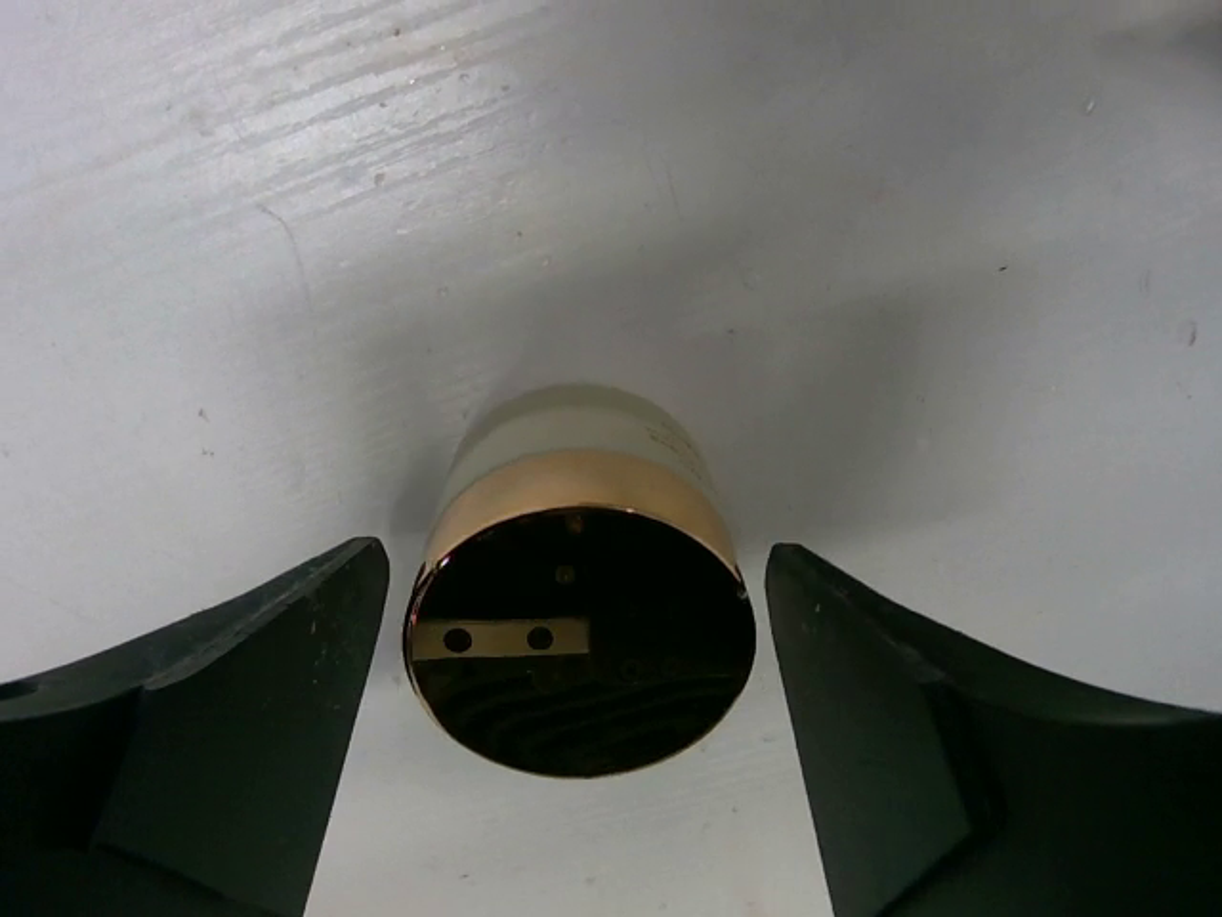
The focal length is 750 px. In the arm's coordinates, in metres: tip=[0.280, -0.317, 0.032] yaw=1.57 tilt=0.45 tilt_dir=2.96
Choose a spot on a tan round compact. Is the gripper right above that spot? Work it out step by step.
Tan round compact: pixel (579, 631)
Going straight down, the gripper lands at: (575, 555)
Error right in the image ~ -0.001 m
Error up in the image ~ 0.006 m (measured parallel to the ground, though from here the point appears below the landing spot)
Image right, in the arm's axes = (cos(yaw), sin(yaw)) = (cos(1.57), sin(1.57)) = (0.001, 1.000)
Image up, in the arm's axes = (-sin(yaw), cos(yaw)) = (-1.000, 0.001)
Move = error right * image right + error up * image up = -0.001 * (0.001, 1.000) + 0.006 * (-1.000, 0.001) = (-0.006, -0.001) m
Goal = tip + move = (0.280, -0.317) + (-0.006, -0.001) = (0.274, -0.318) m
Distance to move = sqrt((-0.006)**2 + (-0.001)**2) = 0.006 m
Lined up (within 0.02 m)? 0.006 < 0.02, so yes
